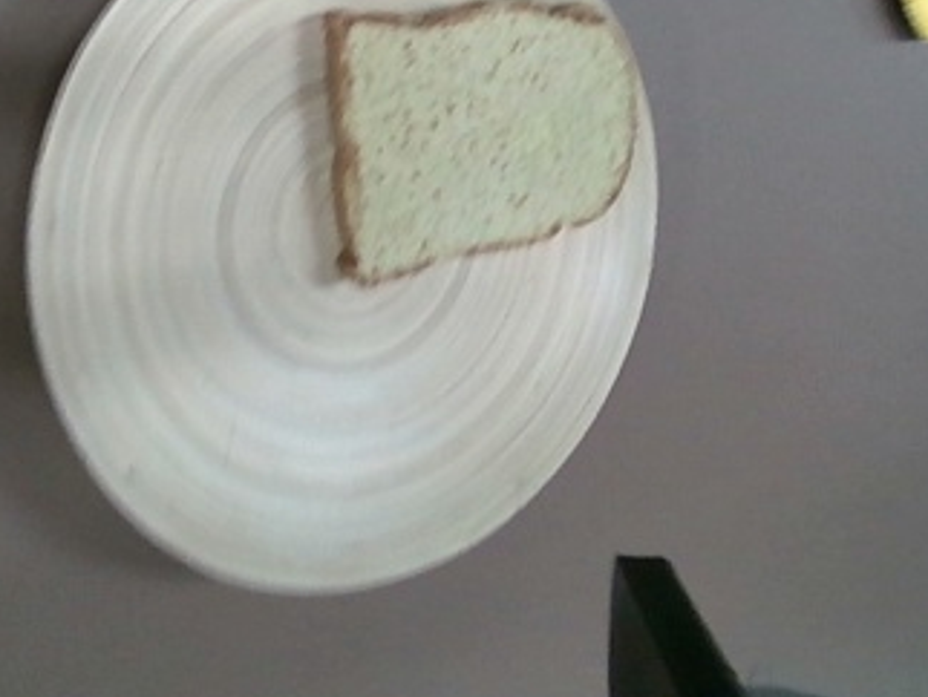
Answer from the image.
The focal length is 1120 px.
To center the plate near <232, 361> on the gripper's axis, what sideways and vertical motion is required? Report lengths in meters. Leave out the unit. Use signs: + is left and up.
[0.040, -0.031]
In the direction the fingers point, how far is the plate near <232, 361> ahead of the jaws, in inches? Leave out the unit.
11.7
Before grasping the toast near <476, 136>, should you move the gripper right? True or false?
true
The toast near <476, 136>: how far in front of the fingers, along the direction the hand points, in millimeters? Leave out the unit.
328
